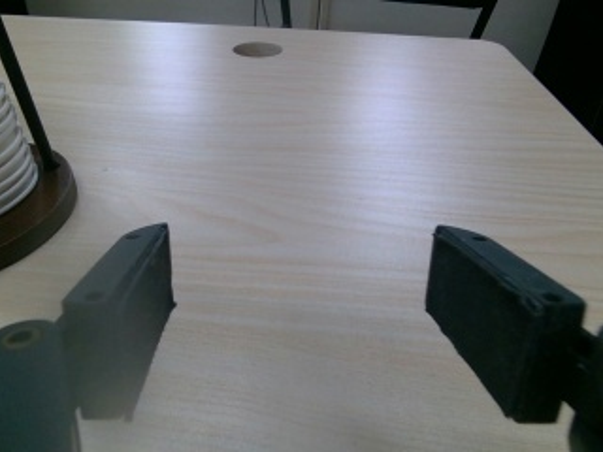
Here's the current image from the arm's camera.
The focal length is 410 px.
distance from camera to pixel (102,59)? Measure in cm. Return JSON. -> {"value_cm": 36.0}
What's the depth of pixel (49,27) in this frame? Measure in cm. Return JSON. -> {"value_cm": 43.2}
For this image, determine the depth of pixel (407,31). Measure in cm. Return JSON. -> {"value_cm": 131.4}
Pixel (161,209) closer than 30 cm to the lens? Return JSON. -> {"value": true}
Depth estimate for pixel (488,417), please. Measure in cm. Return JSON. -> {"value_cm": 13.1}
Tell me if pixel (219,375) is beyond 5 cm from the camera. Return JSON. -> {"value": true}
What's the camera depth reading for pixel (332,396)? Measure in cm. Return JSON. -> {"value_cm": 13.2}
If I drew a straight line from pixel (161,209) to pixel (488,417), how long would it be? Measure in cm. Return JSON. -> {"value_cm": 15.8}
